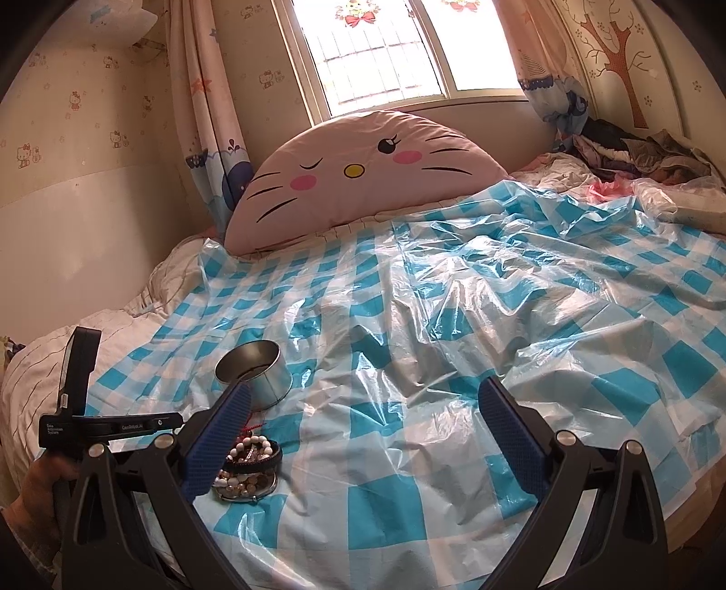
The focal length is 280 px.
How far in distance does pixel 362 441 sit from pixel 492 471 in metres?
0.114

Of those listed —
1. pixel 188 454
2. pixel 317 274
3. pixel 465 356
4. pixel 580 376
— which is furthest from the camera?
pixel 317 274

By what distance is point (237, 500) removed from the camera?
18.4 cm

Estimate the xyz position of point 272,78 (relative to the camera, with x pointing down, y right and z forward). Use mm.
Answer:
(-1068, -435, 945)

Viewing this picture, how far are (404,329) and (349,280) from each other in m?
0.267

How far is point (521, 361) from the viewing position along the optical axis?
254 mm

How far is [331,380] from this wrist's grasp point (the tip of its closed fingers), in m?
0.216

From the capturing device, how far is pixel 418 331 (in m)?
0.342

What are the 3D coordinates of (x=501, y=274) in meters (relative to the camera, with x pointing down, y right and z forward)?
(-0.047, 0.211, 0.395)

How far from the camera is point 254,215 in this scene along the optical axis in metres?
0.970

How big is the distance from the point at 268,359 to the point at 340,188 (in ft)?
2.449

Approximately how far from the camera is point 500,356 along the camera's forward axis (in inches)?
10.71

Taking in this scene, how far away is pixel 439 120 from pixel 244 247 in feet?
3.303

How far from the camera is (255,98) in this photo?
3.225ft

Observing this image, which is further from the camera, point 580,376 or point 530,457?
point 580,376

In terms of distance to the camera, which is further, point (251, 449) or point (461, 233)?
point (461, 233)

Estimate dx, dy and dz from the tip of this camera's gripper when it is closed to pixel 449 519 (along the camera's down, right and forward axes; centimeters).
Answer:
(11.1, 5.7, 1.5)

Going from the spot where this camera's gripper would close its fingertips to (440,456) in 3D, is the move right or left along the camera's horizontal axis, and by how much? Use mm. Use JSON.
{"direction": "right", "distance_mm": 57}

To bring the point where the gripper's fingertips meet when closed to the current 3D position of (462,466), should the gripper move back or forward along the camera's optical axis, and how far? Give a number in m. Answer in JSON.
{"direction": "forward", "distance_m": 0.046}

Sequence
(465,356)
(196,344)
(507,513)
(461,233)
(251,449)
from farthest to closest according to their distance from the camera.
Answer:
(461,233), (196,344), (465,356), (251,449), (507,513)

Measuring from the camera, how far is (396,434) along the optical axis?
0.225 m

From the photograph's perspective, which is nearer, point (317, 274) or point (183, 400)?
point (183, 400)

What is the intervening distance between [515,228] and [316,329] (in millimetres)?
470

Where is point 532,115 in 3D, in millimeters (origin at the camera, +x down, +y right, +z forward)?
(-926, 818, 944)

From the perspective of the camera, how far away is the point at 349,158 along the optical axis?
918 millimetres

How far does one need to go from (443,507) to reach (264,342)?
12.44 inches

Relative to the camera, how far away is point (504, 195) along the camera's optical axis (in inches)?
26.74
